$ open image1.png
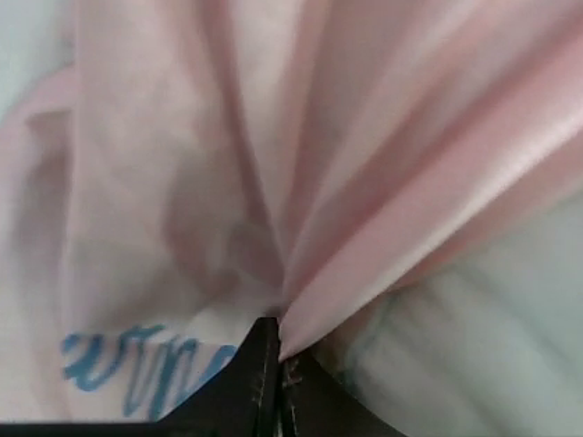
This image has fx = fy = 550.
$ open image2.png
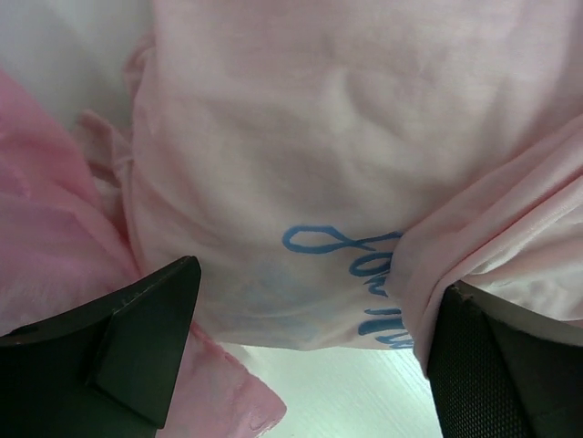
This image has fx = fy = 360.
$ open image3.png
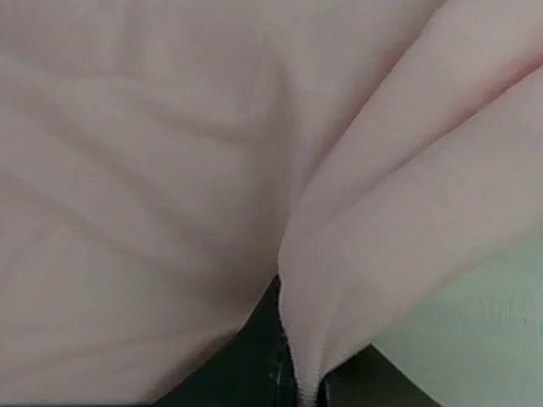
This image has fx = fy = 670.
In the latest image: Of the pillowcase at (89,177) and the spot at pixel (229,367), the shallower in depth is the spot at pixel (229,367).
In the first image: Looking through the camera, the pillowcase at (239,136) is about 13.0 centimetres away.
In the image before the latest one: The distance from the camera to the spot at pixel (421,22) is 12.5 centimetres.
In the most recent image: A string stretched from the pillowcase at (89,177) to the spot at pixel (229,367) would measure 13.8 centimetres.
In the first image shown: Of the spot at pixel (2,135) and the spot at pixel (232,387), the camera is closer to the spot at pixel (232,387).
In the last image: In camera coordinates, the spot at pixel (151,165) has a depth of 21.2 centimetres.
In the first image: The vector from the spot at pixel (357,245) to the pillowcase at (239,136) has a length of 3.8 centimetres.
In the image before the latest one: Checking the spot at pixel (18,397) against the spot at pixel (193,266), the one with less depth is the spot at pixel (18,397).
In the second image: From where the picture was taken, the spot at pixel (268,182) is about 13.5 centimetres away.
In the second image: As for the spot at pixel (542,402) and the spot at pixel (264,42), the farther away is the spot at pixel (264,42).
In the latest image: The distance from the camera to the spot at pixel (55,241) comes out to 21.4 centimetres.
